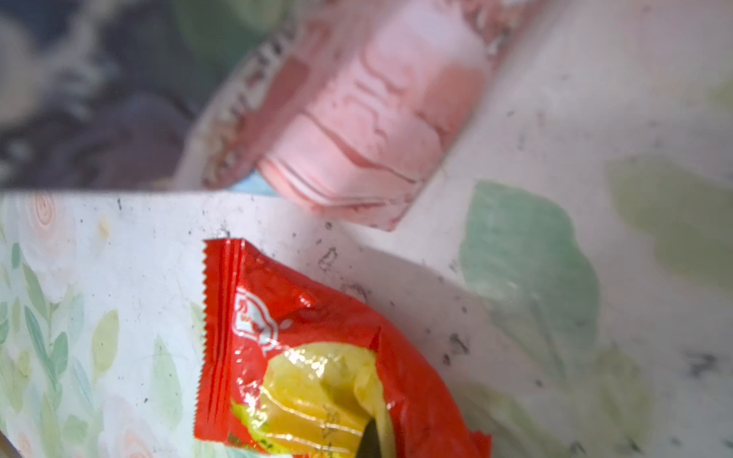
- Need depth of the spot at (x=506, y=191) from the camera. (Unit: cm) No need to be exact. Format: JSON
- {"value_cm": 8}
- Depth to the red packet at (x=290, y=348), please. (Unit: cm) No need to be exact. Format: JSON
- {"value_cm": 9}
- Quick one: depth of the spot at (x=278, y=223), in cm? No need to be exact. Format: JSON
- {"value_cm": 12}
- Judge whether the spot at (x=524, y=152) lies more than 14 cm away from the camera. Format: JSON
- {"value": false}
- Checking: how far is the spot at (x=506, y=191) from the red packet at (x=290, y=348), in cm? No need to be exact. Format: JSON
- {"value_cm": 7}
